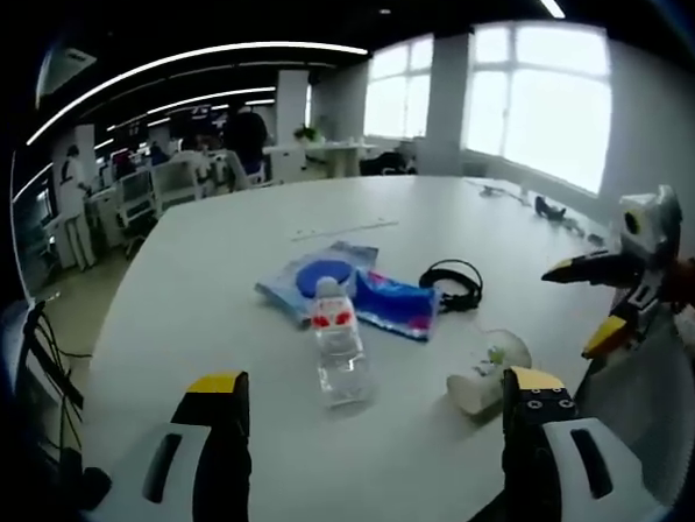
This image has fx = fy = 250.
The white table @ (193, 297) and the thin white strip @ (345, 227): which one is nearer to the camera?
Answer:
white table
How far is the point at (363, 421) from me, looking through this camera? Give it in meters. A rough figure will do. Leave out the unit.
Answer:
0.21
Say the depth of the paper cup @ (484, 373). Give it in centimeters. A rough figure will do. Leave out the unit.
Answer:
19
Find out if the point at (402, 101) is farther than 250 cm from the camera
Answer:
yes
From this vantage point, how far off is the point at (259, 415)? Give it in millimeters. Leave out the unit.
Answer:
208
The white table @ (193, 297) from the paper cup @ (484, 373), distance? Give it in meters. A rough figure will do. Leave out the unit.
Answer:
0.44
